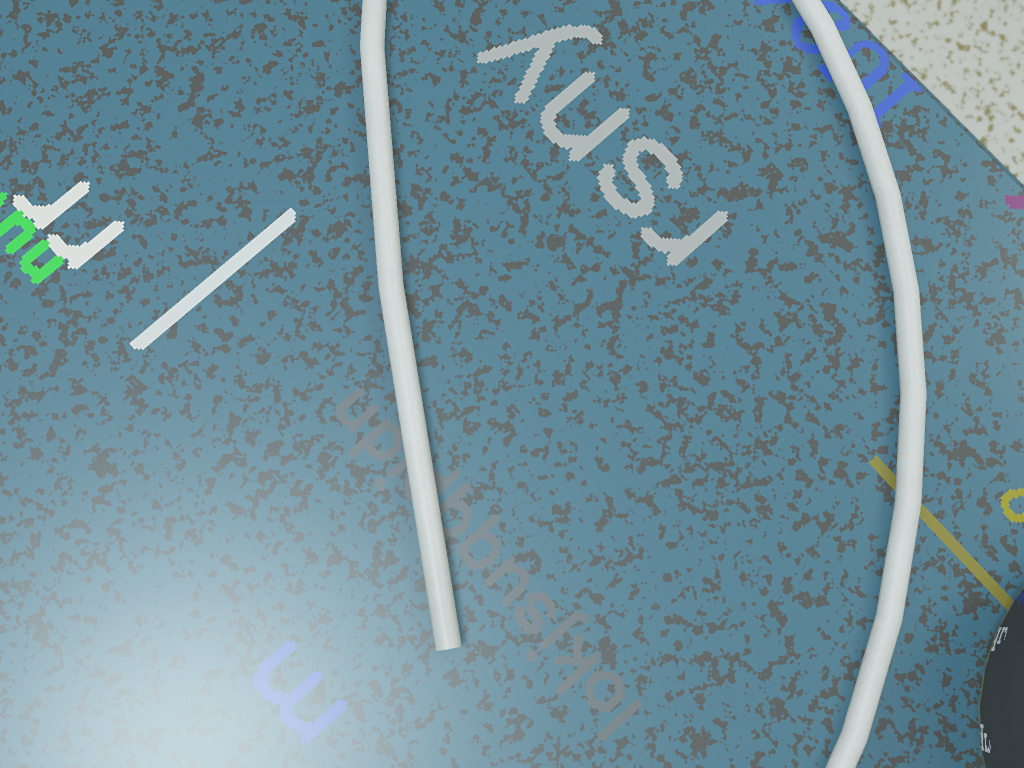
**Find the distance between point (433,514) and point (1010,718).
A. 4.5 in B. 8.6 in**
A

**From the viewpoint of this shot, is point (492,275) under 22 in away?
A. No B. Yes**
B

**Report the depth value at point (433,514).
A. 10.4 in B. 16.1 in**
A

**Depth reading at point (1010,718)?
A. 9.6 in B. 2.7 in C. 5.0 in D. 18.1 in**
A

